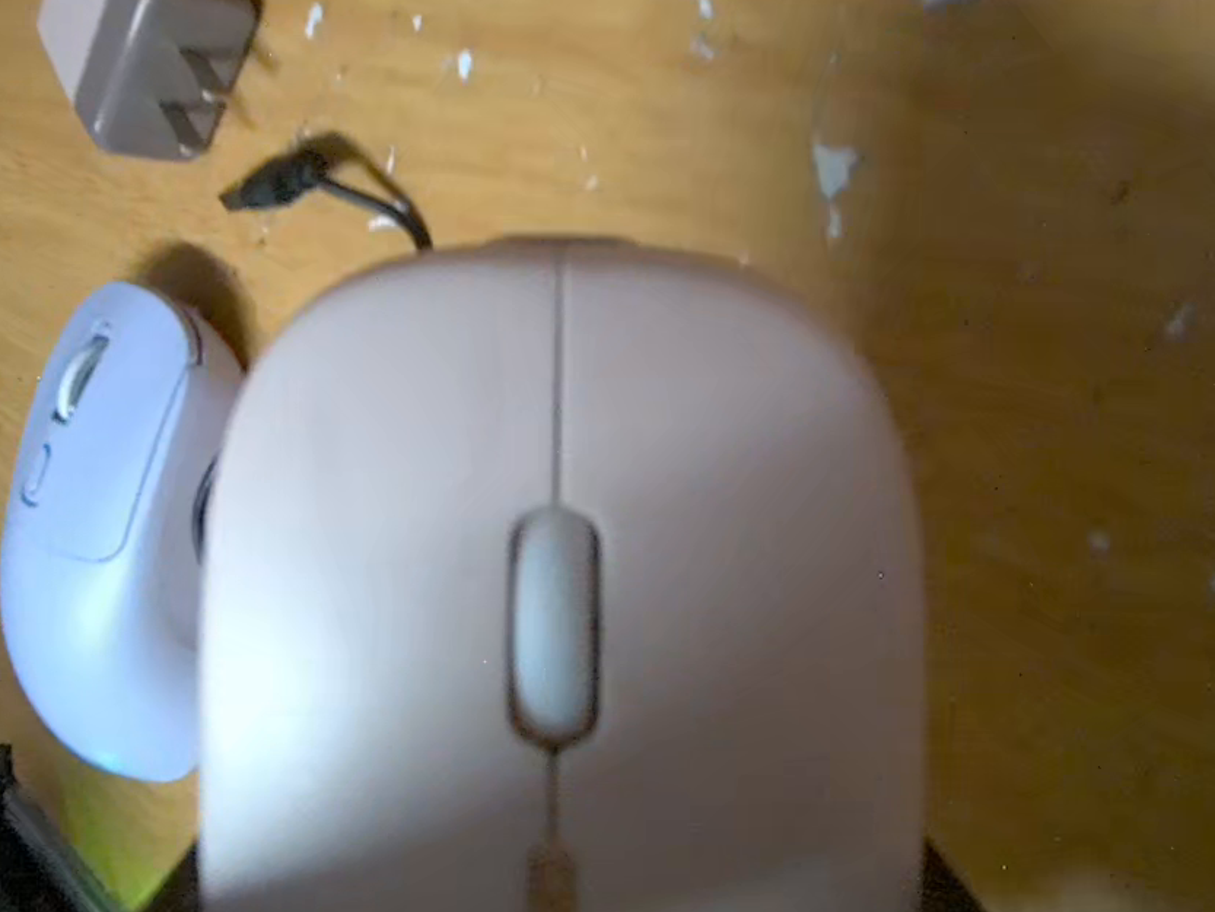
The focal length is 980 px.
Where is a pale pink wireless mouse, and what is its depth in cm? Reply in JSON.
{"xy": [673, 717], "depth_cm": 6.7}
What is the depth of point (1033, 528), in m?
0.116
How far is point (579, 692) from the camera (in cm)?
6.7
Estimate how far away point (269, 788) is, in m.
0.070
